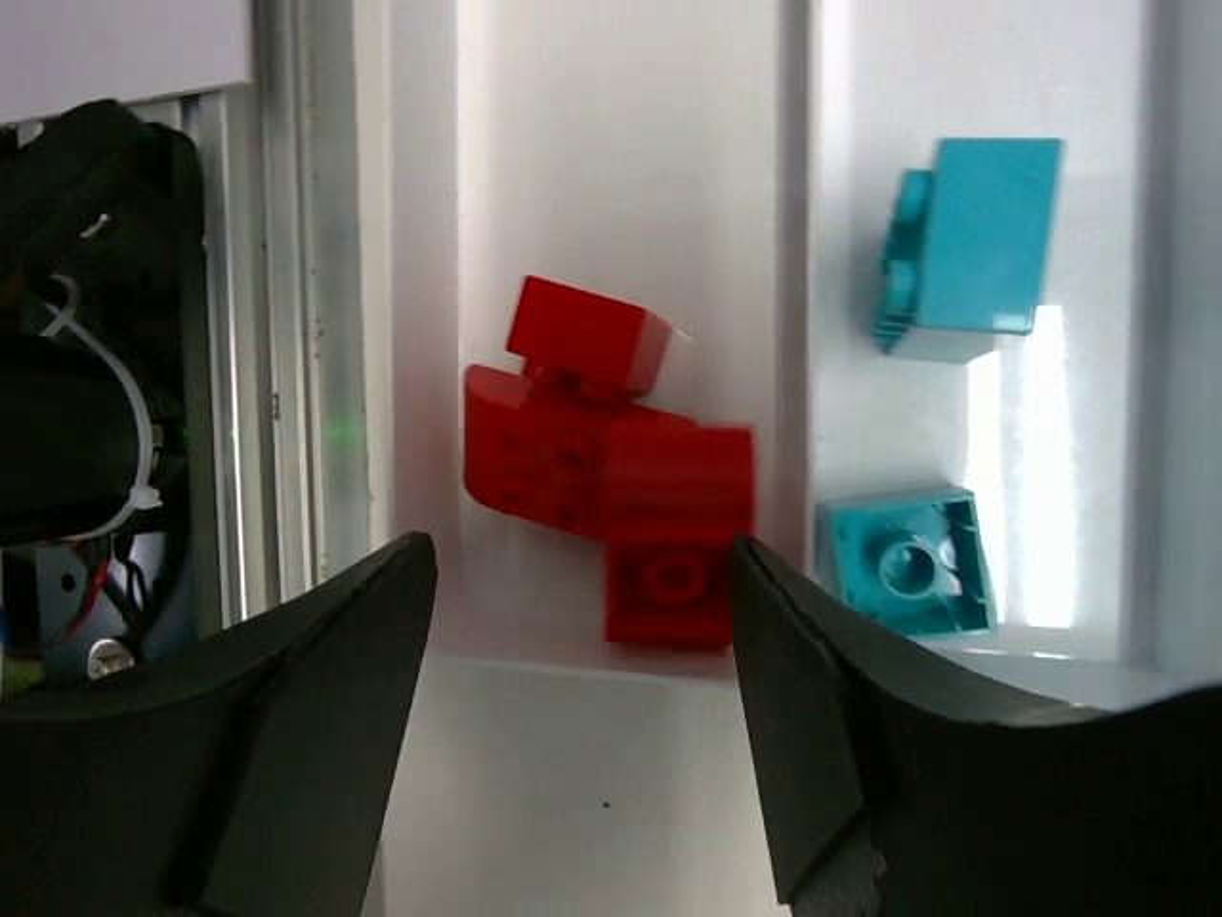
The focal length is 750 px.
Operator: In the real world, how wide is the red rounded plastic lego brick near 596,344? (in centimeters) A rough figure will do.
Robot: 2cm.
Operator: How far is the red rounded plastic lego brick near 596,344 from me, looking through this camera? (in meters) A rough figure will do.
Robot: 0.17m.
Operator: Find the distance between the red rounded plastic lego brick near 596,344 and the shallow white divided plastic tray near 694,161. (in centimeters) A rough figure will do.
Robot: 6cm.
